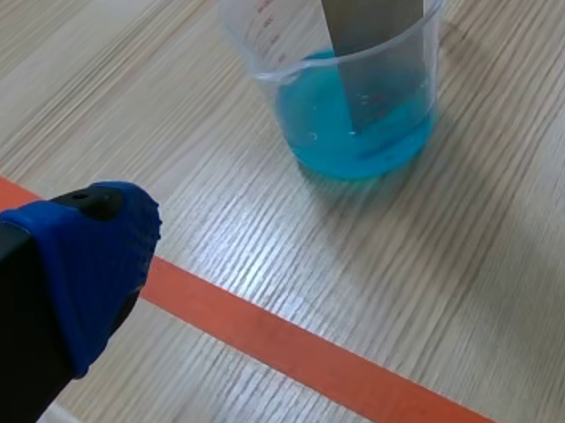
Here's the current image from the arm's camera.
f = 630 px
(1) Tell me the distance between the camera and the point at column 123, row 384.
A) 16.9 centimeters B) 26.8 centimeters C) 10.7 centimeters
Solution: B
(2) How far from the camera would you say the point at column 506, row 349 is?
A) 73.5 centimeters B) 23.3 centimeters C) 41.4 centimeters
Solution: B
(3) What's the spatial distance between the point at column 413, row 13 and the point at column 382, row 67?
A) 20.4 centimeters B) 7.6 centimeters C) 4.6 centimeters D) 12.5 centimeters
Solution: C
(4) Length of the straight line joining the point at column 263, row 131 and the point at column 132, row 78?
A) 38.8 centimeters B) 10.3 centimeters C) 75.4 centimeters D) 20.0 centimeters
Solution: B
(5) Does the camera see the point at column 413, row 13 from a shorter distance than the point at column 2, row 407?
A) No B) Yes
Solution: A
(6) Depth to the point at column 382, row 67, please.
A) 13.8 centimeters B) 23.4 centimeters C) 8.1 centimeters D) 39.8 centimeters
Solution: B
